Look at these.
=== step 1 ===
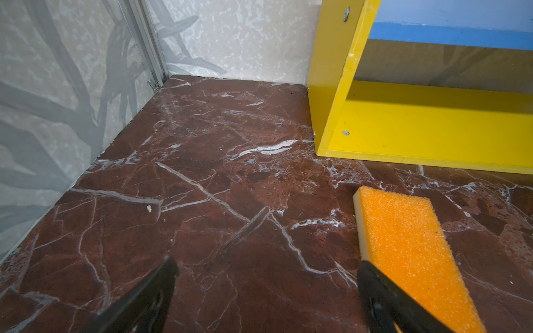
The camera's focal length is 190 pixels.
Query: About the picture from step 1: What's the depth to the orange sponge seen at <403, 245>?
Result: roughly 6.3 in
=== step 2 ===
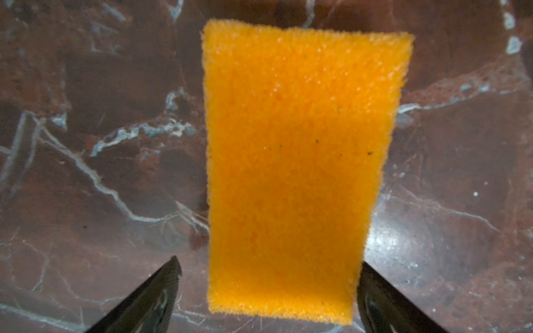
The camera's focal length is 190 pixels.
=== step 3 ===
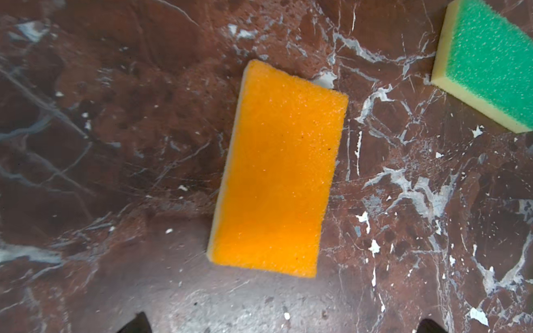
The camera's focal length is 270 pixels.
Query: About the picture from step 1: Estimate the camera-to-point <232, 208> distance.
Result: roughly 7.8 in
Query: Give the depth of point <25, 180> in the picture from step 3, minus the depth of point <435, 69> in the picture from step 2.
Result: 2.8 in
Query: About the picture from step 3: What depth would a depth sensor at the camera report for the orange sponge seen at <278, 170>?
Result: roughly 6.8 in
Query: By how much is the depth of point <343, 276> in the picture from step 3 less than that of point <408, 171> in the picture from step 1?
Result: 1.6 in
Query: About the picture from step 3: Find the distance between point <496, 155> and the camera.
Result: roughly 9.7 in
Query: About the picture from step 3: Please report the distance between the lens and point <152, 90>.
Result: roughly 6.7 in
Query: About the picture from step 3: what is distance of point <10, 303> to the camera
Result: roughly 5.8 in
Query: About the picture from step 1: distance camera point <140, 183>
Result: roughly 8.5 in
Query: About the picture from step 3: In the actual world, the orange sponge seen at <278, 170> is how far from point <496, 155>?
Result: roughly 8.8 in
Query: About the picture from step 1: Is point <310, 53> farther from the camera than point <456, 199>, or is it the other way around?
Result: point <310, 53>
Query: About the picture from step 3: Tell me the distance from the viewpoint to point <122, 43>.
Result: roughly 6.6 in
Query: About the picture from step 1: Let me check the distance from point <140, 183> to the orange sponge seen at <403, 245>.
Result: roughly 10.7 in
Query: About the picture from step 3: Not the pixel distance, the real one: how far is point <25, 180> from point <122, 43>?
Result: roughly 3.5 in
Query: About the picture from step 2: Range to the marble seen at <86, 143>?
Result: roughly 3.6 in
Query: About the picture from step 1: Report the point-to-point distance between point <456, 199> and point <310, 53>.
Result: roughly 12.8 in
